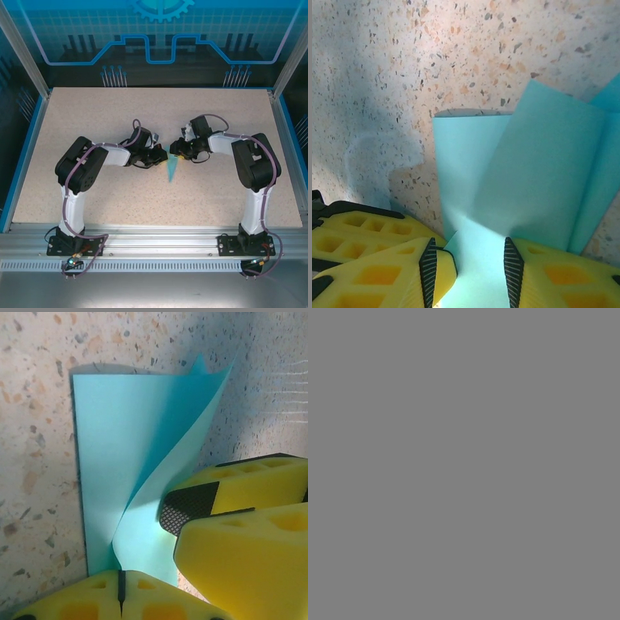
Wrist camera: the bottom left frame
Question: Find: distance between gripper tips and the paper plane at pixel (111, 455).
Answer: 0.044 metres

